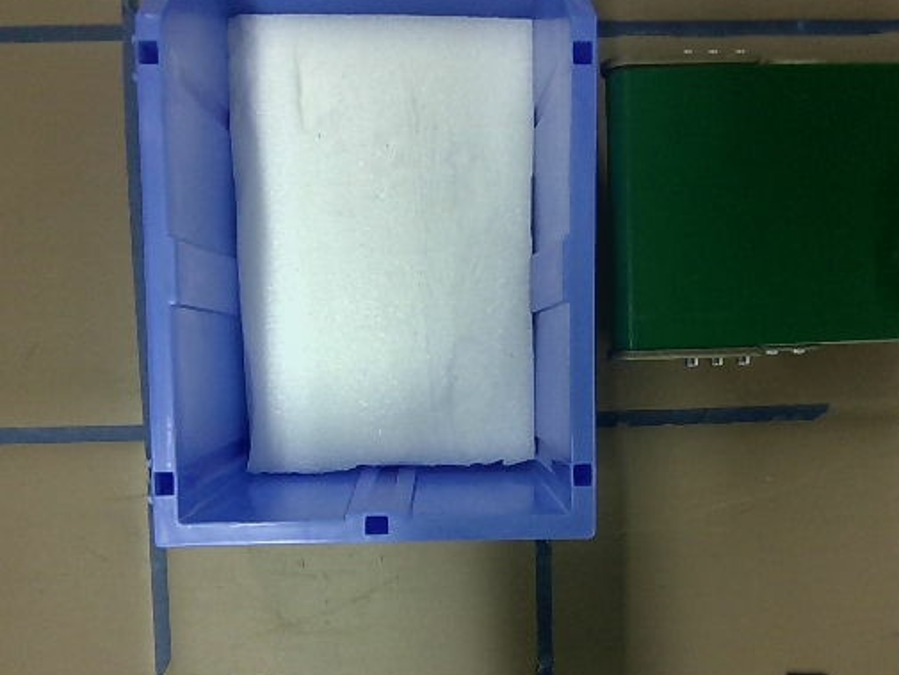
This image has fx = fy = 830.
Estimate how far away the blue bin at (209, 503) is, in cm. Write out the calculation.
True span ~ 20.0 cm
Edge pixels: (145, 260), (591, 260)
Span in the image = 591 - 145 = 446 px
Depth = focal length * true span / span in the image = 830 * 20.0 / 446 = 37.2 cm
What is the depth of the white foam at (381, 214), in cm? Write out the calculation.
True span ~ 25.5 cm
Edge pixels: (381, 16), (381, 463)
Span in the image = 463 - 16 = 447 px
Depth = focal length * true span / span in the image = 830 * 25.5 / 447 = 47.3 cm
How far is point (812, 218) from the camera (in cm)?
44.6
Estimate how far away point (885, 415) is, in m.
0.531
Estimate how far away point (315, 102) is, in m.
0.468
